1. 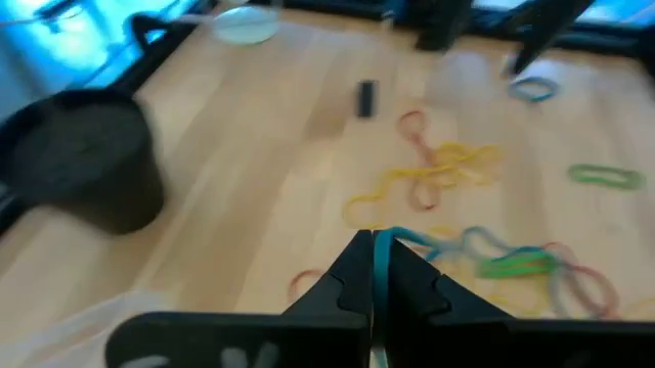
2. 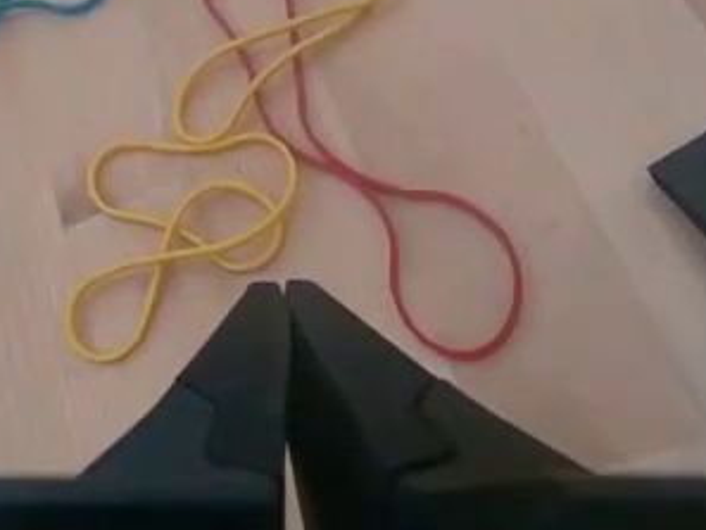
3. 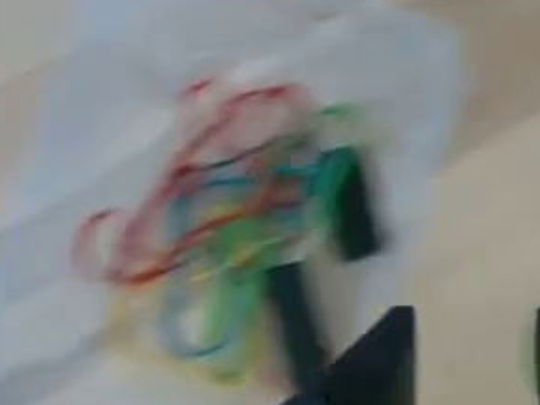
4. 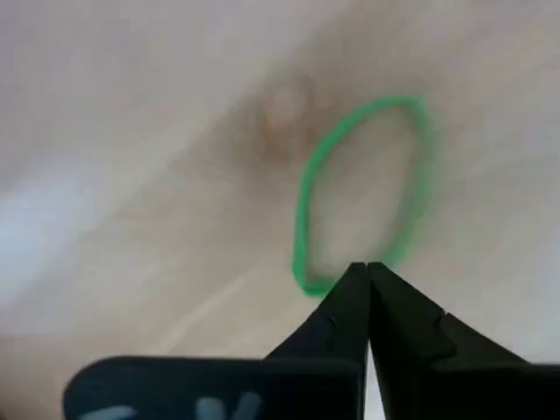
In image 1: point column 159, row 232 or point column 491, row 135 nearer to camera Point column 159, row 232
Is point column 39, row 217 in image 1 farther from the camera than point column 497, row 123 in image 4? Yes
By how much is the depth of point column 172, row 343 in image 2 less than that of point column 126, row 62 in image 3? 9.9 cm
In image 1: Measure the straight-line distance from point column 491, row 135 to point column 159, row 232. 39.9 cm
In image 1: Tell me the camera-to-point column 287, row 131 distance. 41.0 cm
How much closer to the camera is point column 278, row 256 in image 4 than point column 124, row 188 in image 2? 9.9 cm
